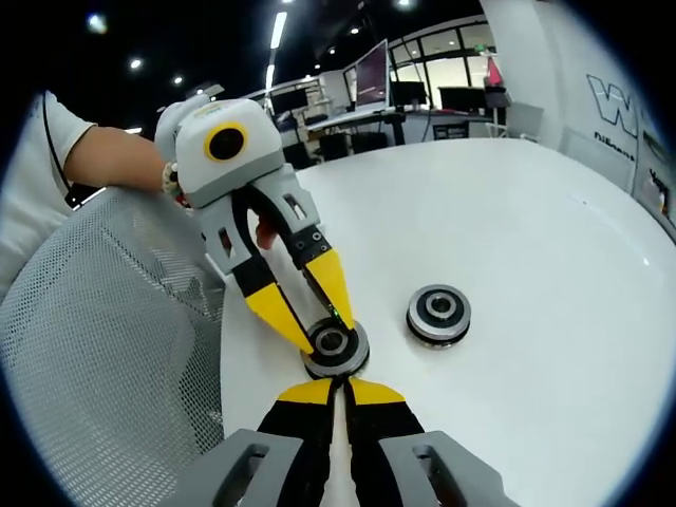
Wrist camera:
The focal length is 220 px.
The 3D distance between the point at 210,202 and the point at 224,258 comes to four centimetres.
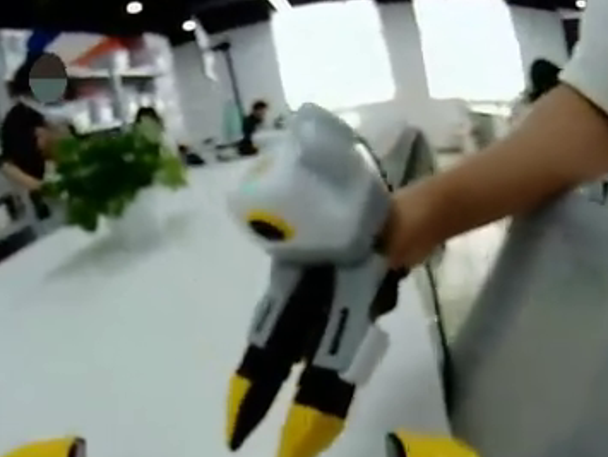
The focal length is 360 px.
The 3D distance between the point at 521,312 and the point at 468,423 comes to ten centimetres.
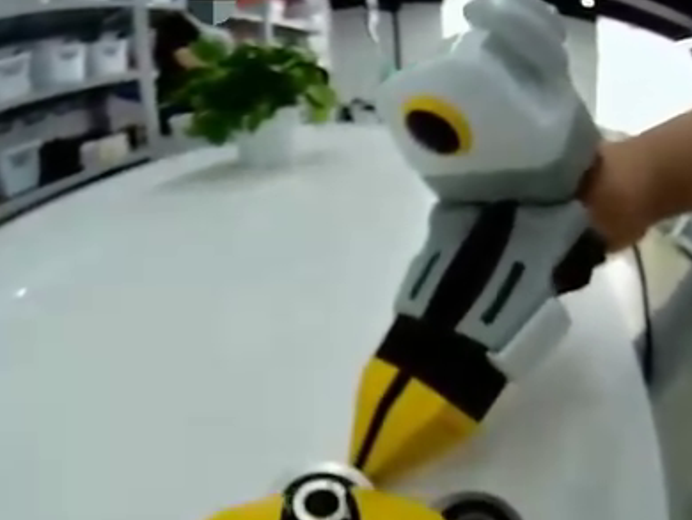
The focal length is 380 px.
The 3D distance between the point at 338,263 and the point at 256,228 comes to fourteen centimetres.
